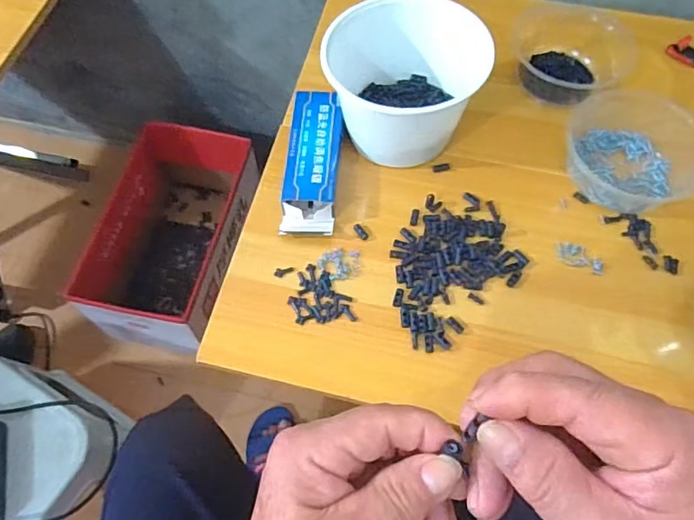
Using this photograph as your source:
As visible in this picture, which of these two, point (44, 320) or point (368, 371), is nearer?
point (368, 371)

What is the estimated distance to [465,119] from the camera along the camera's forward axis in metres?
0.628

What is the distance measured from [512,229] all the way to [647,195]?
0.480 feet

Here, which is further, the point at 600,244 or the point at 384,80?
the point at 384,80

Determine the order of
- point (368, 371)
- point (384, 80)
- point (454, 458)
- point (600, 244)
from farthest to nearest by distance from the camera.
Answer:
point (384, 80)
point (600, 244)
point (368, 371)
point (454, 458)

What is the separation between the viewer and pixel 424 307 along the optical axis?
1.726 feet

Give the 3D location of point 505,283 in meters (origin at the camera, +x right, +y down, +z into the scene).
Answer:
(0.156, 0.023, 0.540)

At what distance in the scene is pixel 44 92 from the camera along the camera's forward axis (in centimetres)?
114.9

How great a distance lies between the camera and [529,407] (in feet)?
0.691

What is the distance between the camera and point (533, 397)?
0.210 metres

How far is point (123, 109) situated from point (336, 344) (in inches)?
36.43

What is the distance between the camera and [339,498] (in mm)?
223

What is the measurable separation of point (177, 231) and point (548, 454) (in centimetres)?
104.1

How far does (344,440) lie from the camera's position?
0.227 metres

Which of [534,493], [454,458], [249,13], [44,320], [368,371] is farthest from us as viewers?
[44,320]

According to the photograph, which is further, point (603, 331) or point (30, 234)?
point (30, 234)

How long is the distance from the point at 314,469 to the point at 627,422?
0.120 metres

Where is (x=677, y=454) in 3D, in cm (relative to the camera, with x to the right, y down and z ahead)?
(11.6, 6.9, 19.6)

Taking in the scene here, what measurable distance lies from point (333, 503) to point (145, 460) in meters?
0.347

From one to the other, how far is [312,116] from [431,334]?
0.897 ft

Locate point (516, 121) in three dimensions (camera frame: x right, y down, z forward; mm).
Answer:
(196, -161, 627)

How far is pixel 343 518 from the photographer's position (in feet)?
0.702

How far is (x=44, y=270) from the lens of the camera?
1.105m
